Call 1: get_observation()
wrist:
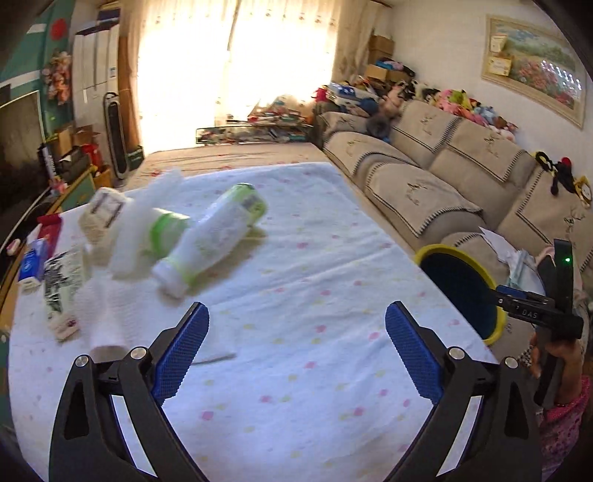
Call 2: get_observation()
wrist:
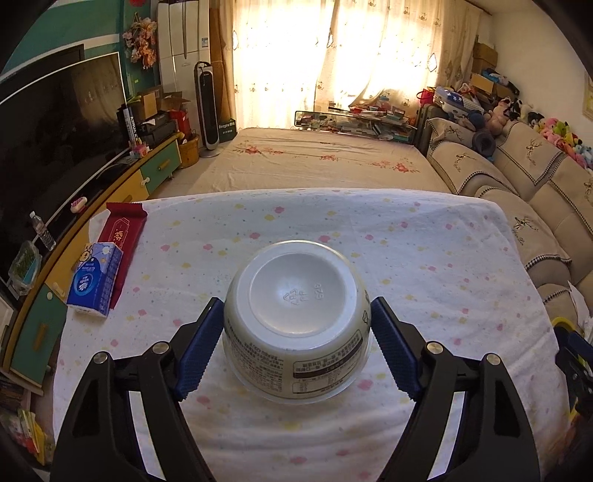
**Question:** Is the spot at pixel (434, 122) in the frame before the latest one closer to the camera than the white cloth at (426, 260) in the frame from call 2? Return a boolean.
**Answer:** False

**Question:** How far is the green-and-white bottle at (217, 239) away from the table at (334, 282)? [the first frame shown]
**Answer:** 0.132 m

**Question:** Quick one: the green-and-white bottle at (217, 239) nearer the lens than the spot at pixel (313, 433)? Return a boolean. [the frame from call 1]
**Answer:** False

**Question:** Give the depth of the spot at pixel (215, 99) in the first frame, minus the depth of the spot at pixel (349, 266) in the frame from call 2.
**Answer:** 2.021 m

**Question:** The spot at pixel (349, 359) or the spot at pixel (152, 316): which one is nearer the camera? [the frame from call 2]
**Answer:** The spot at pixel (349, 359)

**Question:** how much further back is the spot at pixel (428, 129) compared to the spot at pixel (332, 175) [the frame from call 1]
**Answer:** 1.068 m

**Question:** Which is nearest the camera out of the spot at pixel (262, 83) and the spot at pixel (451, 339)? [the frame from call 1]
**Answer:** The spot at pixel (451, 339)

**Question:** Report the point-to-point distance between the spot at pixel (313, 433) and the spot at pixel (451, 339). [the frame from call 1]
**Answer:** 0.182 m

